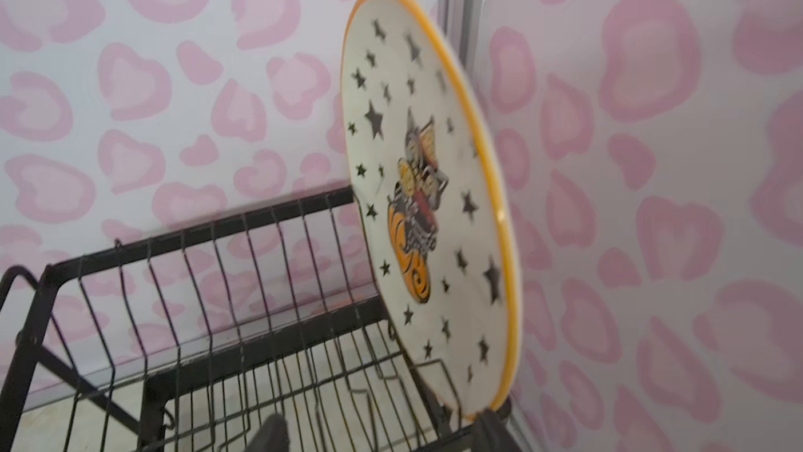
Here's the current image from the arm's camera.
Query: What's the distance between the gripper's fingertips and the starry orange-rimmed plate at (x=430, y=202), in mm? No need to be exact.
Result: 137
